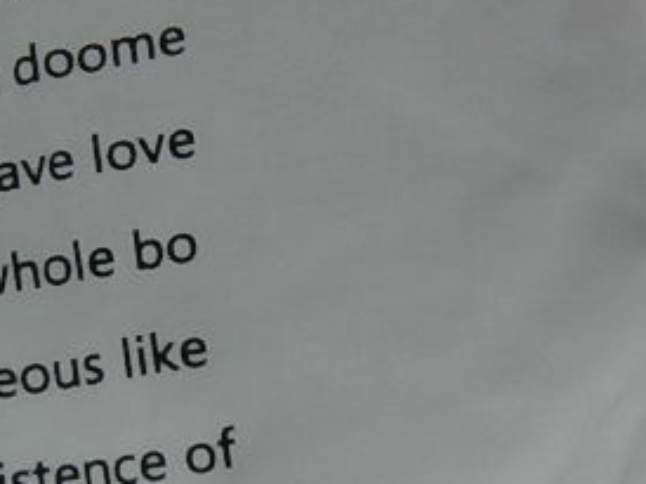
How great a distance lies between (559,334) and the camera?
21.6 cm

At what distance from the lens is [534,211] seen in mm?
220

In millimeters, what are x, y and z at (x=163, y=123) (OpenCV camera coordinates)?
(-34, -25, 232)

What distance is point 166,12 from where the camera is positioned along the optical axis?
0.235 meters

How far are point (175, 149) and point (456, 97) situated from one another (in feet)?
0.195

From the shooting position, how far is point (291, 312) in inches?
8.83

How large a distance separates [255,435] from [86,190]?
0.064 m

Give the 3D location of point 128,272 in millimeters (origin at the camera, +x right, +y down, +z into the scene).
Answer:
(-41, 7, 230)

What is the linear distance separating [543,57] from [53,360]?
120 millimetres

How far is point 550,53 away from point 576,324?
0.055 meters

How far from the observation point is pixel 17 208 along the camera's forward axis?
0.235 m

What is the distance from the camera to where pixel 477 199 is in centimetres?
22.1

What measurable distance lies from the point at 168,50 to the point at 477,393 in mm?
97

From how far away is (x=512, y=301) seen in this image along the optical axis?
0.716 ft

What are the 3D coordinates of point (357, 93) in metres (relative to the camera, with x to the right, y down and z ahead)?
(0.007, -0.031, 0.227)

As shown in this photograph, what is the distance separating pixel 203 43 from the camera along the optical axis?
0.233 m

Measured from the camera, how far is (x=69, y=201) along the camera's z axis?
9.20 inches

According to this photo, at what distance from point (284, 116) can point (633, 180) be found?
0.072 m
